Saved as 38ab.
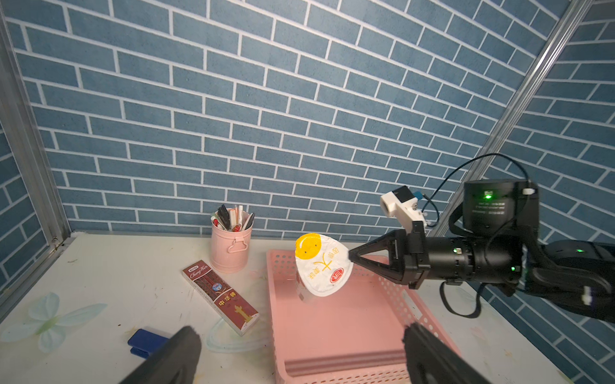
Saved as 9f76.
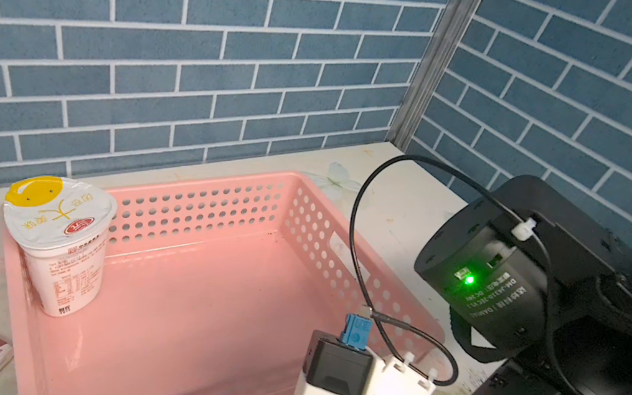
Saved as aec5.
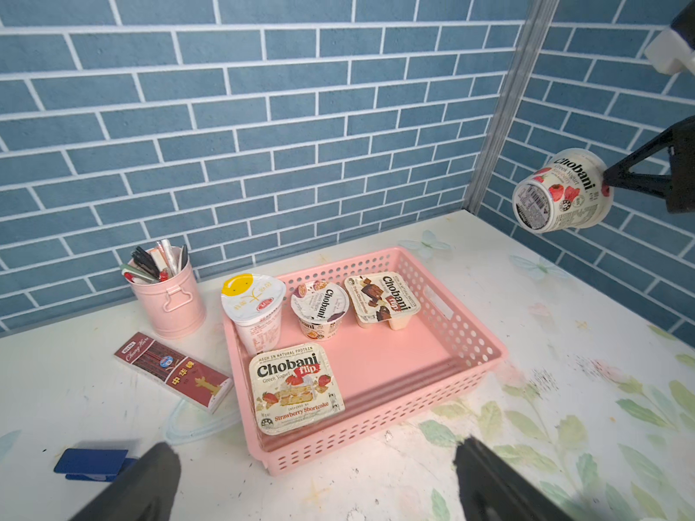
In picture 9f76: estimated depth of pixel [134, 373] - 329 millimetres.
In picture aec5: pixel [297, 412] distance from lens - 345 millimetres.
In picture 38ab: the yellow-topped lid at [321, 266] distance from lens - 307 millimetres.
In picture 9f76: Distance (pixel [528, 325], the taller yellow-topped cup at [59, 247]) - 305 millimetres.
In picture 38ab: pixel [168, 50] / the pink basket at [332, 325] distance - 620 millimetres.
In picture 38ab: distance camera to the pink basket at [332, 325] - 460 millimetres.
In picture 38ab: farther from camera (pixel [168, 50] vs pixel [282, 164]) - Pixel [282, 164].
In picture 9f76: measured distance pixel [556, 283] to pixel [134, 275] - 357 millimetres.
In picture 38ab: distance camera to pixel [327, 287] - 309 millimetres.
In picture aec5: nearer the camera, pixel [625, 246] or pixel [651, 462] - Pixel [651, 462].
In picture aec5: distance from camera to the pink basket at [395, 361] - 459 millimetres.
